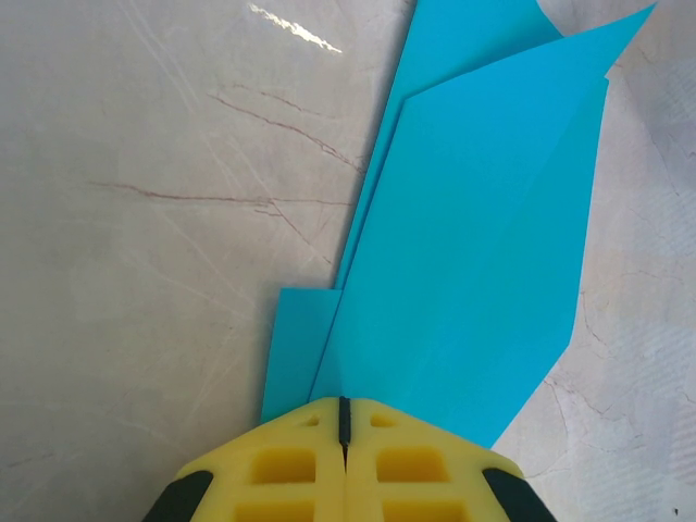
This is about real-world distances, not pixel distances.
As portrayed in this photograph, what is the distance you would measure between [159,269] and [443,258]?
0.068 m

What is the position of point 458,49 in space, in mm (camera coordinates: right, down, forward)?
(29, -52, 104)

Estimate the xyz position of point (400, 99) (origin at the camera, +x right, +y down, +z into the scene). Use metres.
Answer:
(0.013, -0.037, 0.096)

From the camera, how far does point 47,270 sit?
6.1 cm

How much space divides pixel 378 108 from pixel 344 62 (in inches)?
0.48

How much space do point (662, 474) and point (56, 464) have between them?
12.11 inches

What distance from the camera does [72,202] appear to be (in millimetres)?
62

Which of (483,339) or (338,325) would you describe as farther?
(483,339)

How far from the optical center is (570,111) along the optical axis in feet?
0.445

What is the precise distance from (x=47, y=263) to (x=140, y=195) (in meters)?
0.016

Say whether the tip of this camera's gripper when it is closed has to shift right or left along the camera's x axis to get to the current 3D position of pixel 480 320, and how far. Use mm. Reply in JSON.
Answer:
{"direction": "right", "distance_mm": 38}

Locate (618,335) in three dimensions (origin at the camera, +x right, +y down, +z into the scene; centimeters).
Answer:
(12.1, 3.2, 18.5)

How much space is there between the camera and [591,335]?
169 mm

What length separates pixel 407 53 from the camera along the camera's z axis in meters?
0.095

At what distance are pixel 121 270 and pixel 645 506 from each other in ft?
0.964

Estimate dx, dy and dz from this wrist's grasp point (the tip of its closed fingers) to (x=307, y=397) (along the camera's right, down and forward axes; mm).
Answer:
(-8, -7, -3)

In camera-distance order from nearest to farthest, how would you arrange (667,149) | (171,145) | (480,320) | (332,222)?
(171,145) < (332,222) < (480,320) < (667,149)

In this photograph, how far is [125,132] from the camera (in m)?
0.065

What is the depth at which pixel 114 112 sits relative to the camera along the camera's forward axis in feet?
0.208

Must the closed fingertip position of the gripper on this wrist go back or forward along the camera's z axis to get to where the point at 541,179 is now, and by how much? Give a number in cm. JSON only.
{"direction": "forward", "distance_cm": 3.9}

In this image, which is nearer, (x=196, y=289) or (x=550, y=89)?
(x=196, y=289)

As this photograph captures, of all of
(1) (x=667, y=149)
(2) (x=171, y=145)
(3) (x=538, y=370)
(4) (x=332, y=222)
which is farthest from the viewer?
(1) (x=667, y=149)

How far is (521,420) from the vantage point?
144 millimetres

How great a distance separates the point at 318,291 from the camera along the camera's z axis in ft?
0.289

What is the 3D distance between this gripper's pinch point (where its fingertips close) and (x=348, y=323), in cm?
2.2

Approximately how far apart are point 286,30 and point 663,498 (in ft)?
1.064
